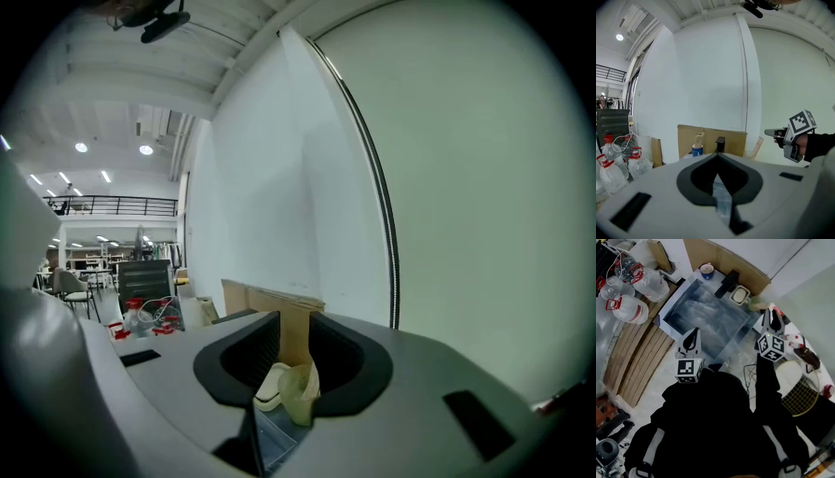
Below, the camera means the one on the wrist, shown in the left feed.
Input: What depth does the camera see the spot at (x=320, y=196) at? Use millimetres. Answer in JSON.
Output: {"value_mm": 263}
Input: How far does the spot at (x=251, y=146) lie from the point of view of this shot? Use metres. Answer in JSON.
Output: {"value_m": 0.508}
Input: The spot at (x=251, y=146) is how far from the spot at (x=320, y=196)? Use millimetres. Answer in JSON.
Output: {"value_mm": 458}
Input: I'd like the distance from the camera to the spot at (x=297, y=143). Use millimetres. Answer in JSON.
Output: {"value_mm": 338}
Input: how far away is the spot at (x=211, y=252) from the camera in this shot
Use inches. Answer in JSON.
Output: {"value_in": 33.8}
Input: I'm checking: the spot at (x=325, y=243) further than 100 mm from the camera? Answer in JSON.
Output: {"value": true}
